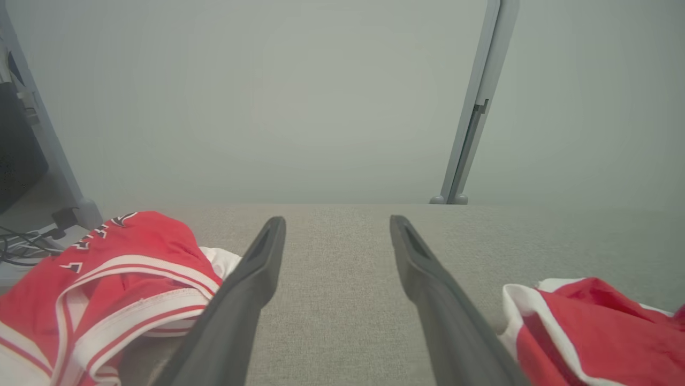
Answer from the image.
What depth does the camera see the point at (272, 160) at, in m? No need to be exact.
0.66 meters
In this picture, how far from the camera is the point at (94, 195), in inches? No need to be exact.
26 inches
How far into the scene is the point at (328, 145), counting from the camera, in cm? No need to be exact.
66 centimeters
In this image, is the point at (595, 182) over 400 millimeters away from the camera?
yes
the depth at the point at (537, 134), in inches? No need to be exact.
27 inches
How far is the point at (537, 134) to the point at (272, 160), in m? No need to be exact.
0.70 meters
